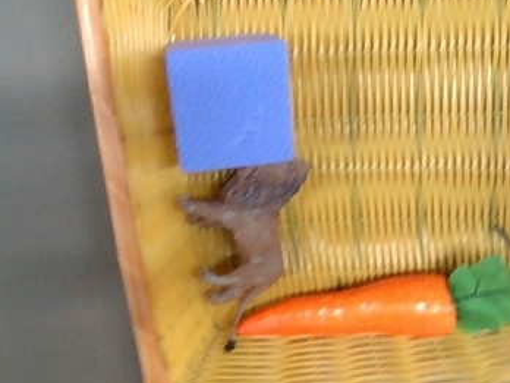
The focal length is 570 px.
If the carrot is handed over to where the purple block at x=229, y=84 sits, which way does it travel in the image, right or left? left
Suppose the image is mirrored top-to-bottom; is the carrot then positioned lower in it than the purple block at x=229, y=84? no
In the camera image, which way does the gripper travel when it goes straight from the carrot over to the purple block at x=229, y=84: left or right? left
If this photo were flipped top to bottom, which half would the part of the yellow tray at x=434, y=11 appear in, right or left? right
